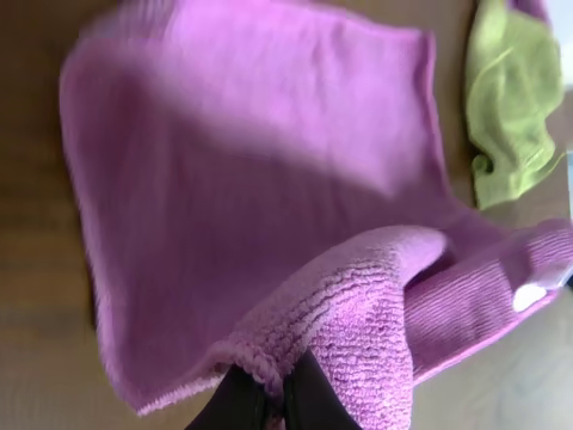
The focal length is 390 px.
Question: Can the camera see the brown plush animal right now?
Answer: no

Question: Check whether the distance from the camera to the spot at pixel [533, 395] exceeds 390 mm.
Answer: yes

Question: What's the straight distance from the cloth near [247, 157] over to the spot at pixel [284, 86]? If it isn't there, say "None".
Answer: That's roughly 51 mm.

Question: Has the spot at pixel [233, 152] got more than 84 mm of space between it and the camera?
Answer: yes

